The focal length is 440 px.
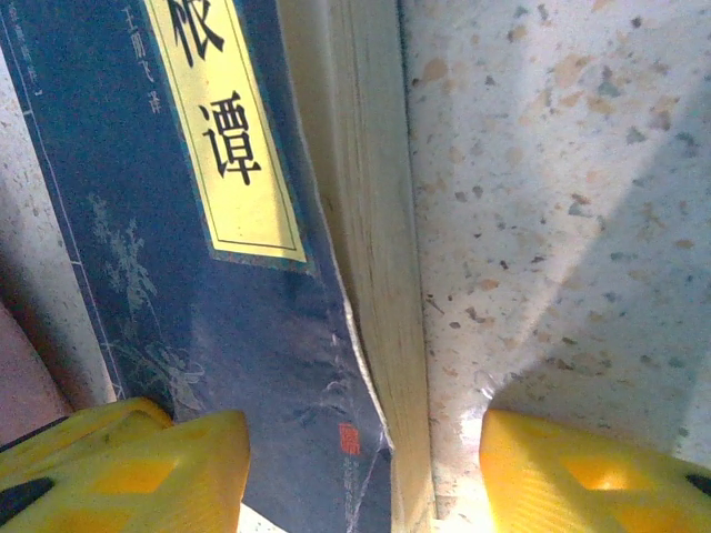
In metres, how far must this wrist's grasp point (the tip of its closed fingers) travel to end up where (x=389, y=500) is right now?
0.014

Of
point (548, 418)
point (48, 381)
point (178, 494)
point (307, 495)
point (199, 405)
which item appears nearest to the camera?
point (178, 494)

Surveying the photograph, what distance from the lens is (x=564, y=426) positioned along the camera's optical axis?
0.079 m

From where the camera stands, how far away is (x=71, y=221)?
0.143 meters

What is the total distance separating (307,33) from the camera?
0.198ft

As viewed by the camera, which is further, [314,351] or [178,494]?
[314,351]

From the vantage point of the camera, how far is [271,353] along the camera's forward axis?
99 millimetres

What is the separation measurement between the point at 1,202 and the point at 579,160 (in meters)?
0.225

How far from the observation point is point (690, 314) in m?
0.065

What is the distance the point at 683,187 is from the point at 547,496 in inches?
1.89

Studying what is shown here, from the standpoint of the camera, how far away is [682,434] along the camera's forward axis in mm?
71

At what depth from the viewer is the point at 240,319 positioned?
10.1 centimetres

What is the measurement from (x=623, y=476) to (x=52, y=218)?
19.5cm

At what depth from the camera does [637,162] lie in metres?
0.063

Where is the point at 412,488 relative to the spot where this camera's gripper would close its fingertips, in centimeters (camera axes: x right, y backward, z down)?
(1.1, -0.1, 1.2)

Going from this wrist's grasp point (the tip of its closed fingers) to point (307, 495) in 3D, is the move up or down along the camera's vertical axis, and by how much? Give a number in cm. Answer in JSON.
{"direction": "down", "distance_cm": 2.2}

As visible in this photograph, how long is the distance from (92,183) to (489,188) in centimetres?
11.2

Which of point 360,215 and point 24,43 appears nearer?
point 360,215

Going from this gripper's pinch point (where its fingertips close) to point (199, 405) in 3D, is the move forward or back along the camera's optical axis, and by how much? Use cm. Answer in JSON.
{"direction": "forward", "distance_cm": 3.7}

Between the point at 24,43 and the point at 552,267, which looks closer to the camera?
the point at 552,267

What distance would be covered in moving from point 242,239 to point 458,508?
0.079 meters

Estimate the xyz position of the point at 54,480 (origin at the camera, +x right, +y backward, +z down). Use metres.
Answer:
(-0.045, -0.064, 0.031)

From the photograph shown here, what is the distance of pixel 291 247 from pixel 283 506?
0.080 metres

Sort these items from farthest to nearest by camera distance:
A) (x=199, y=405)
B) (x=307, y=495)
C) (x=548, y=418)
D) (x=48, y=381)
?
(x=48, y=381) > (x=199, y=405) > (x=307, y=495) > (x=548, y=418)

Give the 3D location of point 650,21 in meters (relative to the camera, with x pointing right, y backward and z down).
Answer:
(0.039, -0.057, -0.033)

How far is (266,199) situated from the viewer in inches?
3.13

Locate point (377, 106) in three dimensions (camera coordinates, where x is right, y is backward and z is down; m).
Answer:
(0.003, -0.069, -0.026)
